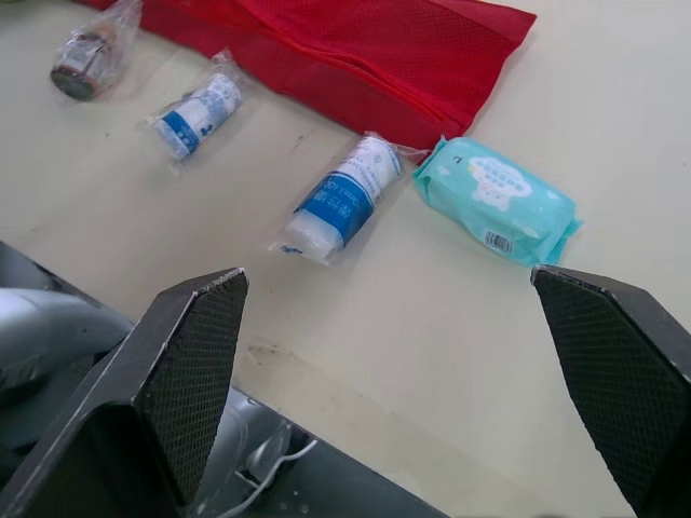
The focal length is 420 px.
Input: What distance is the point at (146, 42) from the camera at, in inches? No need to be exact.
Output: About 13 inches
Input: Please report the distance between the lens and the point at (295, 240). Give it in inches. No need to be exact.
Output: About 9 inches
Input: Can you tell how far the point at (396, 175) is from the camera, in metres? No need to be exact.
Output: About 0.27 metres
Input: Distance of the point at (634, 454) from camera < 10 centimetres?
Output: Yes
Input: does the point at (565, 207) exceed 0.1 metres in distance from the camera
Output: Yes
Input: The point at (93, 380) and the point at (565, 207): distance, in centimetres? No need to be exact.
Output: About 25 centimetres
